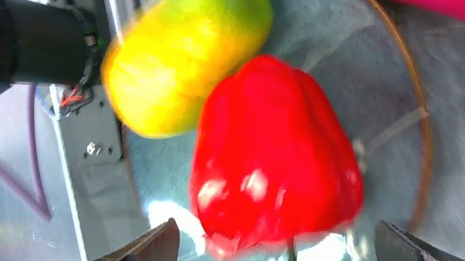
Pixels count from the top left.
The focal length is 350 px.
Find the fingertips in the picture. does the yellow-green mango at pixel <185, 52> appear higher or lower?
In the picture, the yellow-green mango at pixel <185, 52> appears higher than the fingertips.

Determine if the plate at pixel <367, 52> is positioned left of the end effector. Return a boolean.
False

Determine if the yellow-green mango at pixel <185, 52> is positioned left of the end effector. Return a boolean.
True

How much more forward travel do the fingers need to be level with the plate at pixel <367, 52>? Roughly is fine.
Roughly 7 centimetres.

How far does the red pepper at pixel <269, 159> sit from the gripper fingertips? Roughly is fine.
The gap is 3 centimetres.

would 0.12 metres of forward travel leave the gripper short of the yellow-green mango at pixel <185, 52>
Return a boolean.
False

